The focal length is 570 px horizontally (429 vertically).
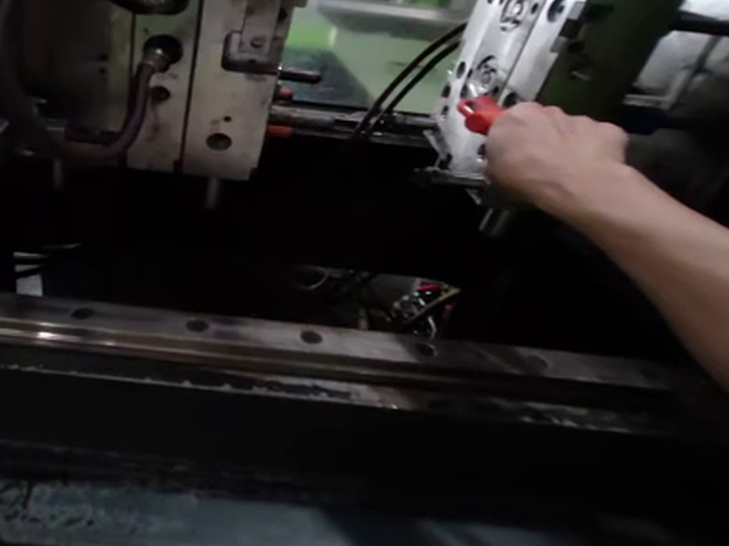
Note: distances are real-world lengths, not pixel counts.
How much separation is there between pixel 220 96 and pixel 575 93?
0.288 meters

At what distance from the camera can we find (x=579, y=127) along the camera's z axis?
390mm

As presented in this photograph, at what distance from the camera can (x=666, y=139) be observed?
0.639 meters

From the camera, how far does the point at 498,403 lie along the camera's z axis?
1.542ft

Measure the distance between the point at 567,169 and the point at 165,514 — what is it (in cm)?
42.6

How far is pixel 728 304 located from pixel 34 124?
0.430 m

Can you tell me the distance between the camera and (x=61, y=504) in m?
0.450

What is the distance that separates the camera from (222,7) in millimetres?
371

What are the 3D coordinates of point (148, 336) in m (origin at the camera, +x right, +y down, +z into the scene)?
(-0.148, 0.057, 0.395)

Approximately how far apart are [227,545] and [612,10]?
0.579 metres

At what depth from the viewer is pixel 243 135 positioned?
46.8 centimetres

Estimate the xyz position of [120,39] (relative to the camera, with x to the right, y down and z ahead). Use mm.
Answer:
(-186, -235, 378)

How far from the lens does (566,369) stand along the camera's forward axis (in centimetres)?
47.5

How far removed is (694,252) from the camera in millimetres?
324

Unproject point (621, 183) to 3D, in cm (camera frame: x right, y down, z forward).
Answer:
(14.5, -7.2, 36.3)

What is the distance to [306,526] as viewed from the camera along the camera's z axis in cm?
49.5

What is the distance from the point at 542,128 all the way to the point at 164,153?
303mm
